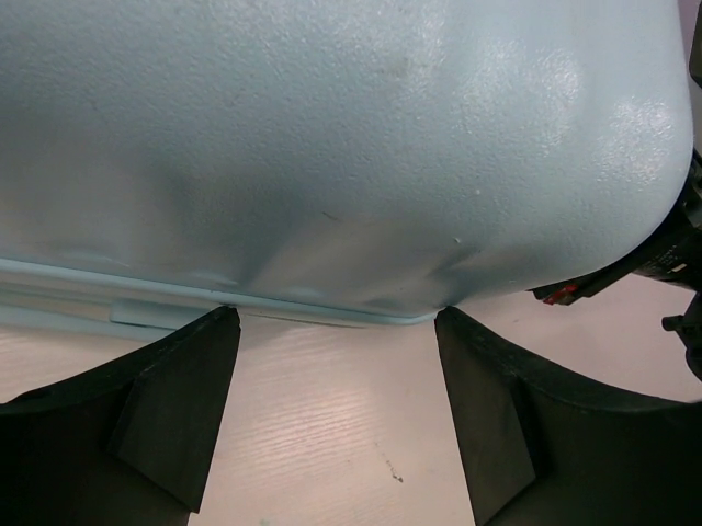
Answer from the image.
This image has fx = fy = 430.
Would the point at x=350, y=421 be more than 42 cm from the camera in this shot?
Nope.
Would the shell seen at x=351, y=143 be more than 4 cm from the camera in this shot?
Yep.
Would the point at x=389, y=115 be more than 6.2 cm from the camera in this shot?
Yep.
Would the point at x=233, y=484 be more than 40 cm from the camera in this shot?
Nope.
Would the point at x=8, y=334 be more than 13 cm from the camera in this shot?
Yep.
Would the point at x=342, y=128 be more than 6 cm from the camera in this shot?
Yep.
